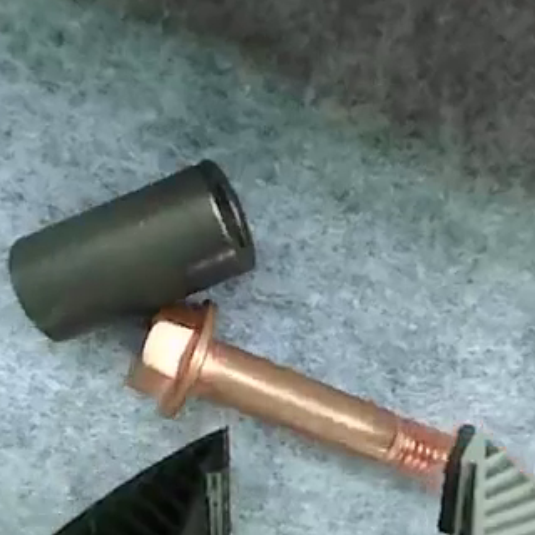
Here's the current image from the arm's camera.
point-to-point distance the copper bolt near column 290, row 407–the loose black sleeve near column 134, row 249 - 0.037 m.
the loose black sleeve near column 134, row 249 maximum length - 0.037 m.
the loose black sleeve near column 134, row 249 aperture needed - 0.019 m.
depth reading for the loose black sleeve near column 134, row 249 - 0.113 m.
